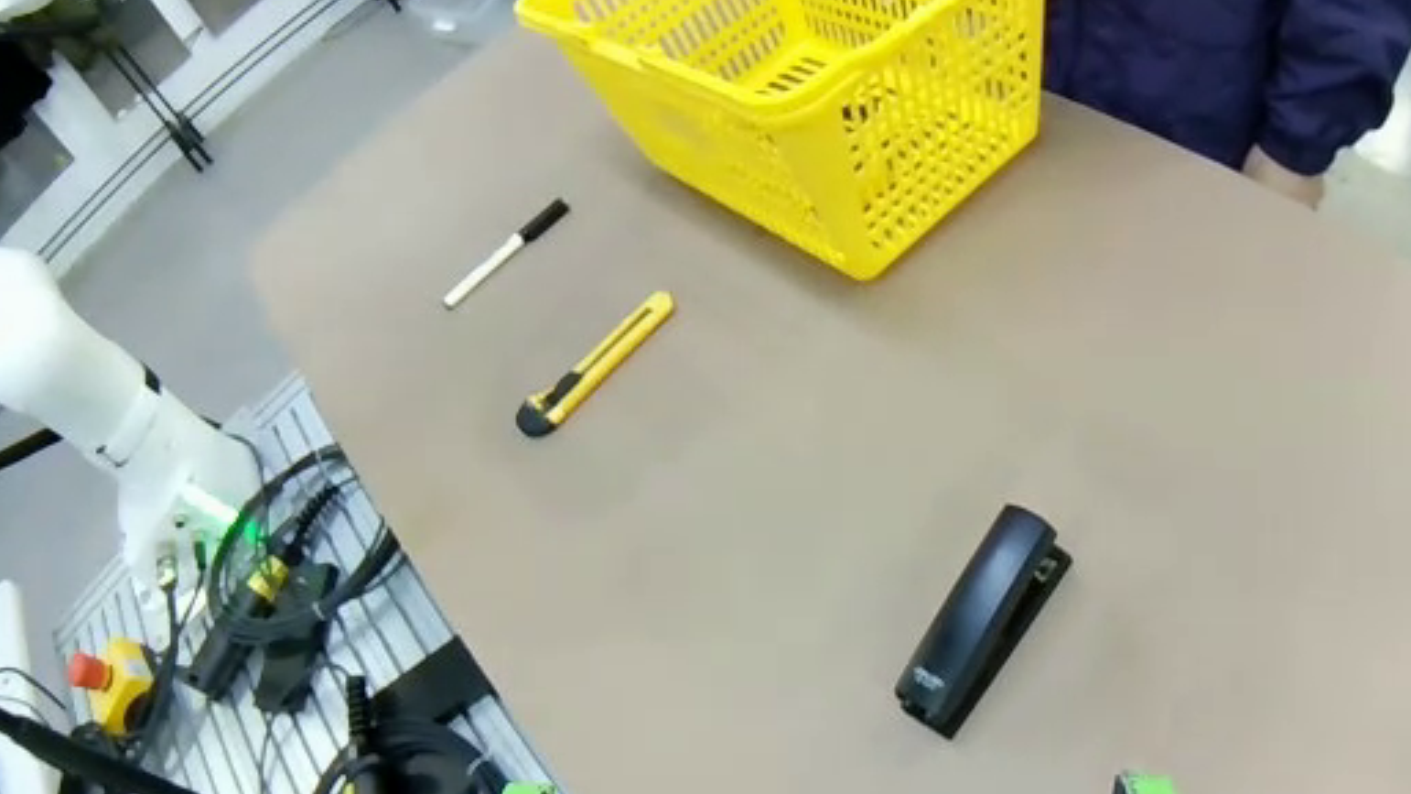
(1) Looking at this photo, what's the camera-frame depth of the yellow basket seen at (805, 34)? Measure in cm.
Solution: 83.6
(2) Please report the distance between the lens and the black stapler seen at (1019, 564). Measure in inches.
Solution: 19.0
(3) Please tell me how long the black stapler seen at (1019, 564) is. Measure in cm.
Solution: 11.6
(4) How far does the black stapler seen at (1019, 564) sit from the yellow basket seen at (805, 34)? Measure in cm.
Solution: 58.2
